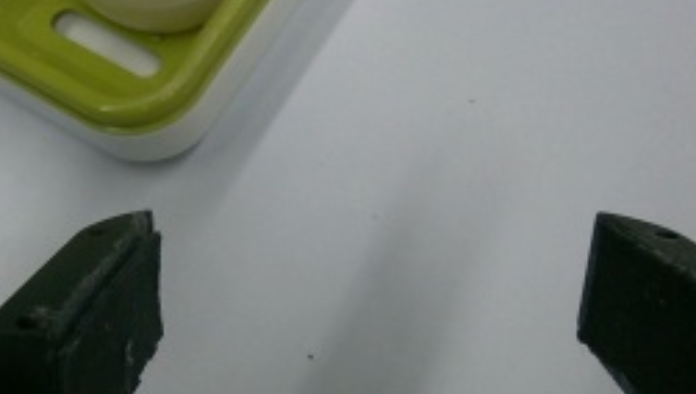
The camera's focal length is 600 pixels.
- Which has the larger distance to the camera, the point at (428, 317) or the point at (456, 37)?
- the point at (456, 37)
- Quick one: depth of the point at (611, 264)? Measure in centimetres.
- 9.1cm
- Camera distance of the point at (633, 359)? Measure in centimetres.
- 8.7cm
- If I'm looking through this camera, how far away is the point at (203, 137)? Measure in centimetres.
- 19.5cm
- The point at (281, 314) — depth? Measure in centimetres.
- 17.7cm
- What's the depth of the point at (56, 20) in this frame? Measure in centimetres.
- 20.2cm
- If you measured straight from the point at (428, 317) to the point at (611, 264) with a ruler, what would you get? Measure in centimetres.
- 9.2cm
